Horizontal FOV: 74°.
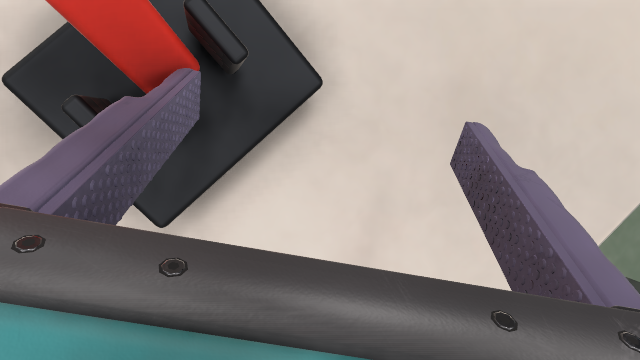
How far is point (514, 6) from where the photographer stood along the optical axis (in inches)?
13.41

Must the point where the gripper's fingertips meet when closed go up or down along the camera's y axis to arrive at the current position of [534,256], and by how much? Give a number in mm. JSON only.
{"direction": "down", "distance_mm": 52}

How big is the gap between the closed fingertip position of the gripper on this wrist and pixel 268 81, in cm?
7.3

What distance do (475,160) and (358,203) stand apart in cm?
15.7

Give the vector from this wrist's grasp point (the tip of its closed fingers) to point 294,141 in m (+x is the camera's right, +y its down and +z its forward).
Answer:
(-0.024, 0.001, 0.106)

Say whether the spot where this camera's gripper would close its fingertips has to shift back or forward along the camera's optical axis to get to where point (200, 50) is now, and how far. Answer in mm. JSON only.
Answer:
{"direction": "forward", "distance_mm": 43}

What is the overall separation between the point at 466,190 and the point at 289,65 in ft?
0.45

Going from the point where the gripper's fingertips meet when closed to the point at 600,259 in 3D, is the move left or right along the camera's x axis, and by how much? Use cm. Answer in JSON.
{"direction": "right", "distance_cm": 7.3}

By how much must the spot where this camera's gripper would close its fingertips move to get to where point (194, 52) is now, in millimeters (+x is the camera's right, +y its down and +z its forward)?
(-79, -45, 42)

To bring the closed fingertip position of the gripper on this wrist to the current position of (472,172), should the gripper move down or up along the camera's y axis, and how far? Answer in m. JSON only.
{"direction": "down", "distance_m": 0.026}

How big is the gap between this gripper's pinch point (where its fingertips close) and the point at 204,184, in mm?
100

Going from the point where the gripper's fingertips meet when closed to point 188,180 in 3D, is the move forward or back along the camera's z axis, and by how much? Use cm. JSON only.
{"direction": "forward", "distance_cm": 5.2}

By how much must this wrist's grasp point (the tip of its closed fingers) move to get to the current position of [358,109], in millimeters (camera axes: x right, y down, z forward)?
(24, -24, 114)

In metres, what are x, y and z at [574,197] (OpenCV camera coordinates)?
(0.231, 0.016, 0.385)

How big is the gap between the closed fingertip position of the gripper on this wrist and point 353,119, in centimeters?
11.8

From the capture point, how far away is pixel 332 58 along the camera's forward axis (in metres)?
0.31

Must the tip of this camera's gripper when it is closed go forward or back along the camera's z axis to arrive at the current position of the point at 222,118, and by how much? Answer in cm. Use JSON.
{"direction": "forward", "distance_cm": 5.2}

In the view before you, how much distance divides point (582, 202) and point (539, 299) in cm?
36.5

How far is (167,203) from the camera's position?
0.26m

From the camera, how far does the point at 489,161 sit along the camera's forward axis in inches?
6.70
